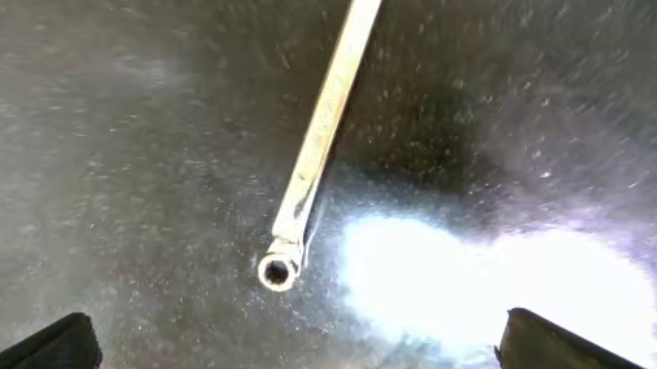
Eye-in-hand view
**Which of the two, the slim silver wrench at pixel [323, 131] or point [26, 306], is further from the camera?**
Point [26, 306].

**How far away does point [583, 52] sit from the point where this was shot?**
0.164 m.

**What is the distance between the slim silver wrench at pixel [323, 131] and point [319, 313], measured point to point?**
0.085 m.

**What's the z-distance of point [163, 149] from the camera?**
0.199 m.

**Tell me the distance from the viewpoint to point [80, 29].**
0.199 m.

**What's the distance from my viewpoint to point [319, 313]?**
0.197 m.

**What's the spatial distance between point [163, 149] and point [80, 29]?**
0.076 m.

